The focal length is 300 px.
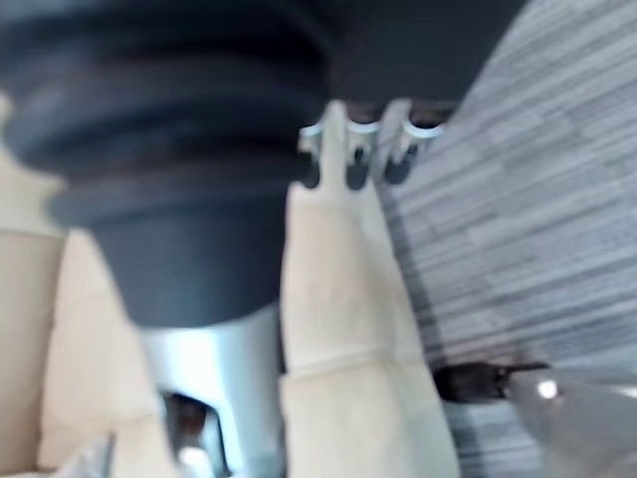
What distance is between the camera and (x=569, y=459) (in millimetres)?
244

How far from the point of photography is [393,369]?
30.1 cm

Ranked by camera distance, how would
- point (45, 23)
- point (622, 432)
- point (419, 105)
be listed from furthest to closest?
point (622, 432)
point (419, 105)
point (45, 23)

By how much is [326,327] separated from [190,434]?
0.23 meters

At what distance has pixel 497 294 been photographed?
20.74 inches

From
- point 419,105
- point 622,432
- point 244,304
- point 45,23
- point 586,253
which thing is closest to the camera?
point 45,23

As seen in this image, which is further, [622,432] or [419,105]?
[622,432]

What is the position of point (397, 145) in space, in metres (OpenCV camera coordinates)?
(0.041, -0.049, 0.140)

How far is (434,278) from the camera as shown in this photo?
0.59 metres

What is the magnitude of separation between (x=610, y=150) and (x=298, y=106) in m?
0.70

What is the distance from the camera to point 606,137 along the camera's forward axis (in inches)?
20.27

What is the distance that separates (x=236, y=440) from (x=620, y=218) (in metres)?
0.66

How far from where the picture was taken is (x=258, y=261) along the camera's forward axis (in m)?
0.06

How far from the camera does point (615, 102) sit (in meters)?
0.52

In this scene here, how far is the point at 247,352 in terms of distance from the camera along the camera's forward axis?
2.52 inches

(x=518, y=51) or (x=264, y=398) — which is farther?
(x=518, y=51)

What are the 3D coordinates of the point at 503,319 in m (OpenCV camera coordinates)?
(0.328, 0.117, 0.512)

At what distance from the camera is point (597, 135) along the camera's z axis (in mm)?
523

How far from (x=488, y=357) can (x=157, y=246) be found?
58.9 cm

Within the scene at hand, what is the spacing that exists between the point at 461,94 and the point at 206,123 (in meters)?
0.08

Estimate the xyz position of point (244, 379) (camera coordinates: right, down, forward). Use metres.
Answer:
(-0.015, 0.028, 0.066)

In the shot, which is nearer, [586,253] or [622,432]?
[622,432]

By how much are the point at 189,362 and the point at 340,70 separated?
0.234ft
